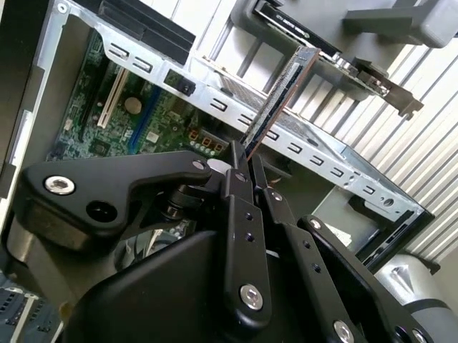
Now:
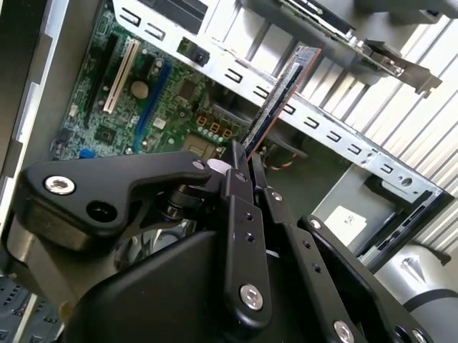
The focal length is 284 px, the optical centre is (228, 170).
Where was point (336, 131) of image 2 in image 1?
[319, 156]
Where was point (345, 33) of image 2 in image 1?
[331, 56]
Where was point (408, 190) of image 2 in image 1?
[390, 210]
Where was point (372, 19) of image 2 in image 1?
[360, 39]
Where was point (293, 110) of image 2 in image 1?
[276, 136]
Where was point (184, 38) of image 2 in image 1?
[170, 70]
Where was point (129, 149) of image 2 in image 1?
hidden
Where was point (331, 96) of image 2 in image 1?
[321, 111]
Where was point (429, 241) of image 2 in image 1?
[419, 251]
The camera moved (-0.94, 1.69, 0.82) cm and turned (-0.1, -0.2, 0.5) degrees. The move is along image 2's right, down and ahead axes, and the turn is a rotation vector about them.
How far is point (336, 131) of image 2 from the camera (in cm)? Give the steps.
Match in image 1: (319, 156)
Lens distortion: small
With the camera's turn undone = (319, 156) rotated by (0.1, 0.2, -0.5) degrees = (320, 155)
Shift in y = 155 - 131 = 24 px
Pixels from centre = 155 - 170 = -15 px
Depth = (focal length · move down - pixels from centre · move ahead) / shift = (284 · 1.69 - (-15) · 0.82) / 24 = (479.96 - (-12.3)) / 24 = 492.26 / 24 = 20.5 cm
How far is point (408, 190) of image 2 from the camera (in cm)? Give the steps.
Match in image 1: (390, 210)
Lens distortion: small
With the camera's turn undone = (390, 210) rotated by (0.1, 0.2, -0.5) degrees = (392, 208)
Shift in y = 208 - 190 = 18 px
Pixels from centre = 208 - 170 = 38 px
Depth = (focal length · move down - pixels from centre · move ahead) / shift = (284 · 1.69 - 38 · 0.82) / 18 = (479.96 - 31.16) / 18 = 448.8 / 18 = 24.9 cm
